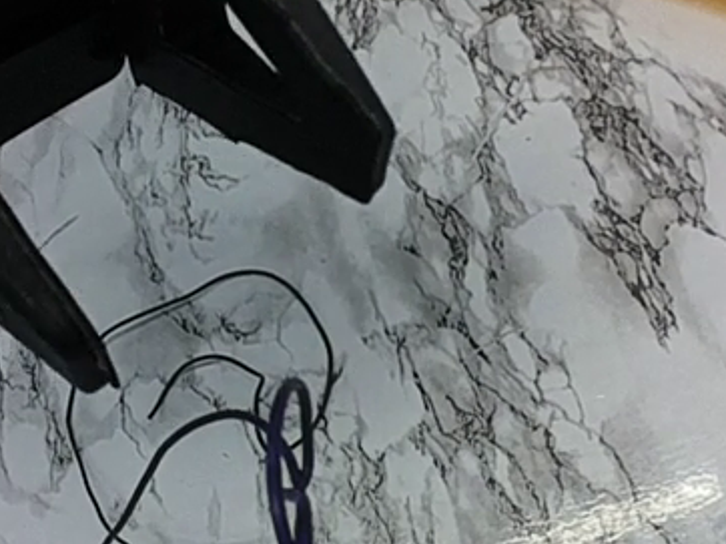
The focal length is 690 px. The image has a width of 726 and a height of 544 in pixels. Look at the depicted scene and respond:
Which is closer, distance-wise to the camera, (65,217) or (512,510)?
(512,510)

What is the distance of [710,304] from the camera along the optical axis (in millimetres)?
266

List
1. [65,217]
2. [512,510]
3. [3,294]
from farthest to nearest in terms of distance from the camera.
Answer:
1. [65,217]
2. [512,510]
3. [3,294]

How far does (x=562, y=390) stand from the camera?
0.864ft

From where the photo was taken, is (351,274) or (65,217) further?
(65,217)

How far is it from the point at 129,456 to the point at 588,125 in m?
0.26

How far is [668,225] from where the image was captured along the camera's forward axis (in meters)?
0.28

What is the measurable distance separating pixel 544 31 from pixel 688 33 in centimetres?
7.8

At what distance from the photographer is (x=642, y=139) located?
30.0cm

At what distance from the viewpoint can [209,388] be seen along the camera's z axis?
0.29 m

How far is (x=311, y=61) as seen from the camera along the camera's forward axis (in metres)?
0.09

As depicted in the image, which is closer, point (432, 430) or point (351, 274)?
point (432, 430)

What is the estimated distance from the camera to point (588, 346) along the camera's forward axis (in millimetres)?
268

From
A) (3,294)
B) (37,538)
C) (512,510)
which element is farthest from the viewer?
(37,538)

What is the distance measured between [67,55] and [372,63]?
0.23 m

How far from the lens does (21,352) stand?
0.31 meters

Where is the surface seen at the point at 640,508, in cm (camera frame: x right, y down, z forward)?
(10.8, 8.9, 24.1)

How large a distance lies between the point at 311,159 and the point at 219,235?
0.22 m

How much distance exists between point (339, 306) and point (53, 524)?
0.530 feet

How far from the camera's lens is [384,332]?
28.5cm

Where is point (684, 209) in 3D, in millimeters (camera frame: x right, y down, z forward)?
(143, -27, 284)

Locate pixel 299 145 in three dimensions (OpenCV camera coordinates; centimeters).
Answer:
(-1.0, -2.0, 10.6)
